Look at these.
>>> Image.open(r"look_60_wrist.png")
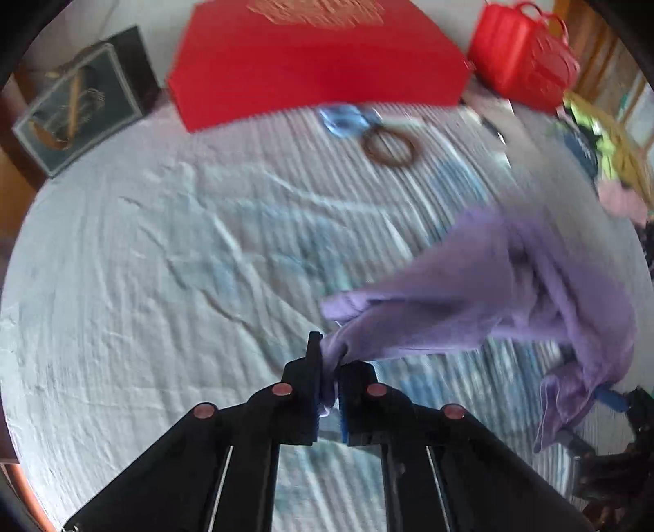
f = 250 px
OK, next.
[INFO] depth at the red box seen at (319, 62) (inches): 7.7
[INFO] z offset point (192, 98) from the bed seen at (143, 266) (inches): 1.1
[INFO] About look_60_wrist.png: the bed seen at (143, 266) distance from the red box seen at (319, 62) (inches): 10.3
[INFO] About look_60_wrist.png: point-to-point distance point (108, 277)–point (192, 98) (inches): 7.9
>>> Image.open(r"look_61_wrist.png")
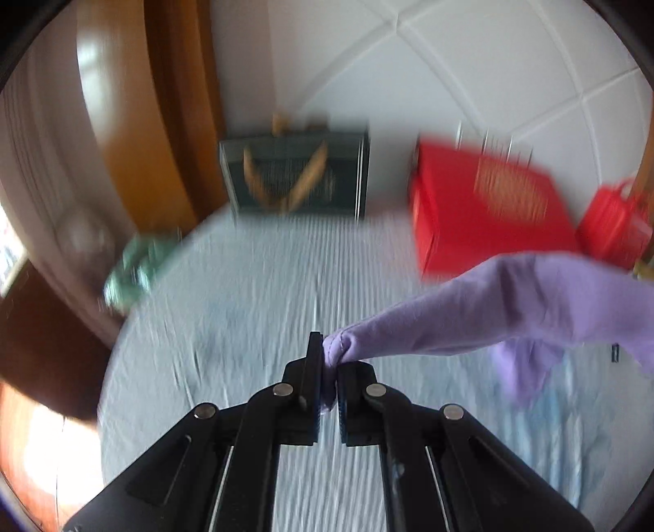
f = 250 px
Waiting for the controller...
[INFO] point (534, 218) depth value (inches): 13.0
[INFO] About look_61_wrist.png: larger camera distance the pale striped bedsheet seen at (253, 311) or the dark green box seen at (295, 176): dark green box
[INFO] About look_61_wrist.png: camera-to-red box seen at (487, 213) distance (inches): 13.2
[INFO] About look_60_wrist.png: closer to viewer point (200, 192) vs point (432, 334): point (432, 334)
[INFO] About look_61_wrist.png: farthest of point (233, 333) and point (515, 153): point (515, 153)
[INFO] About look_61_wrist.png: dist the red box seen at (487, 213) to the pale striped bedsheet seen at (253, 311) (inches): 15.6
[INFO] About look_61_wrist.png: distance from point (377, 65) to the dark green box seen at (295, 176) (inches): 12.0
